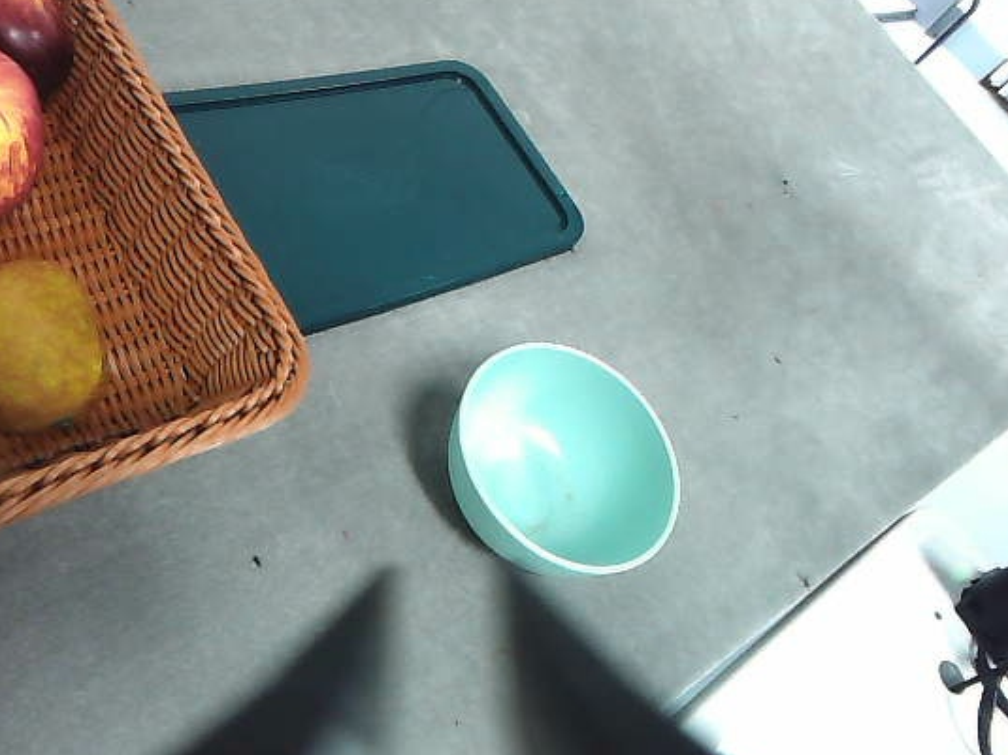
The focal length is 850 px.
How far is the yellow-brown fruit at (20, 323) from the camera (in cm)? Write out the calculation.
Real size ≈ 6.5 cm
Edges: (6, 265), (46, 427)
Size in the image = √((46 - 6)² + (427 - 265)²) = 167 px
Distance from the camera = focal length × real size / size in the image = 850 × 6.5 / 167 = 33.1 cm
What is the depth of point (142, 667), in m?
0.339
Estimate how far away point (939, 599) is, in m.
0.541
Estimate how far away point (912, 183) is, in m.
0.806
